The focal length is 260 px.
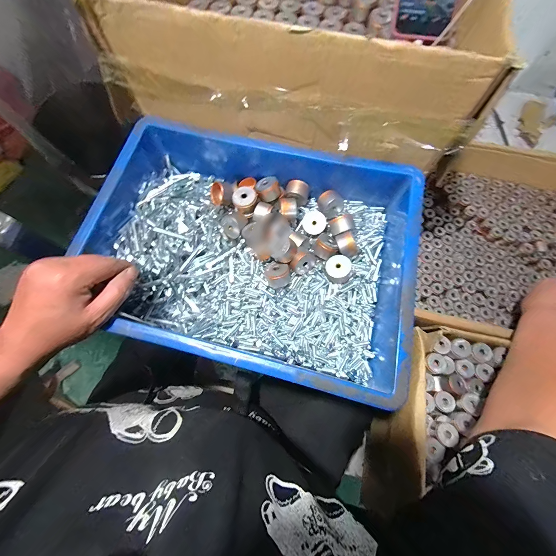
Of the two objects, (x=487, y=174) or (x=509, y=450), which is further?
(x=487, y=174)

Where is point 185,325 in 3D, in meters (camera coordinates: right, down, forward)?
(-0.132, 0.068, 0.373)

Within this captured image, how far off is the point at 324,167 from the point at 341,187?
1.58 inches

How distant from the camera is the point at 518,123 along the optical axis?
0.82 meters

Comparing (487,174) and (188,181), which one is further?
(487,174)

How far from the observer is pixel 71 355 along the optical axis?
1.790 feet

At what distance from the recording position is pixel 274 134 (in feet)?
1.15

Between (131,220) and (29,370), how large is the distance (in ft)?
0.69

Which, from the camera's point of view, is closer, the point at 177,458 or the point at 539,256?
the point at 177,458

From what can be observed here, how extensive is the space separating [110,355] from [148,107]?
0.52 m

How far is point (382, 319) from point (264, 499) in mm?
240

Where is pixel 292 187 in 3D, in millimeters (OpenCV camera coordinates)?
(22, -137, 395)

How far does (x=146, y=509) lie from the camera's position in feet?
0.63

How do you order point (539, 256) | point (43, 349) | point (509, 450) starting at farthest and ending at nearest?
1. point (539, 256)
2. point (43, 349)
3. point (509, 450)

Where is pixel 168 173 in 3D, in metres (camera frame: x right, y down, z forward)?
(-0.179, -0.170, 0.426)

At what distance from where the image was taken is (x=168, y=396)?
14.34 inches

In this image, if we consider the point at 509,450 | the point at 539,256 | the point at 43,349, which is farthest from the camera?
the point at 539,256

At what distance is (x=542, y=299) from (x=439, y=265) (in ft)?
0.53

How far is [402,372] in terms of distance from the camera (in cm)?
26.9

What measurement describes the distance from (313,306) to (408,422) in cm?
20.1

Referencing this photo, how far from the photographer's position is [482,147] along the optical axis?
21.19 inches

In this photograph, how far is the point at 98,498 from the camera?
189 mm

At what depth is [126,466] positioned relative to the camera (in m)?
0.21
